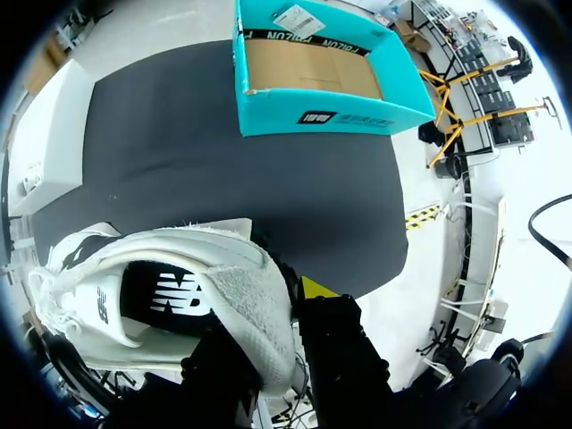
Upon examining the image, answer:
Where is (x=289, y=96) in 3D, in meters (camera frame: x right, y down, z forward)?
(0.002, -0.145, 0.208)

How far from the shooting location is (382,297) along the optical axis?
1.421m

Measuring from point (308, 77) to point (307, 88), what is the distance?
3.6 centimetres

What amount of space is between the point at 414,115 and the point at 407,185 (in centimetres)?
143.4

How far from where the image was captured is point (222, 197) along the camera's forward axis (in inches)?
13.02

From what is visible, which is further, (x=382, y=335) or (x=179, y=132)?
(x=382, y=335)

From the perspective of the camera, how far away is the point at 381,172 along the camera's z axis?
42.7cm

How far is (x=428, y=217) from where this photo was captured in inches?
61.77

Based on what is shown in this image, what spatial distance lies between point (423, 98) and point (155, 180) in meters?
0.605

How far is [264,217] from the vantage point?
353 mm

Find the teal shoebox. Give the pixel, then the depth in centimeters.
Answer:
(313, 75), 36.3 centimeters

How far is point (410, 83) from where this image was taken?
0.312m

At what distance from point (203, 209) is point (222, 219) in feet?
0.130

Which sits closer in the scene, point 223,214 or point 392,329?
point 223,214

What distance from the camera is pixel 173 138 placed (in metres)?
0.299

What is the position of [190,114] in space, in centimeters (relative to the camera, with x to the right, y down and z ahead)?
(-19.2, -19.1, 30.5)

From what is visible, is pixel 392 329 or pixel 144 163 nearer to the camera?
pixel 144 163

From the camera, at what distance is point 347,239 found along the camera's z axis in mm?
404
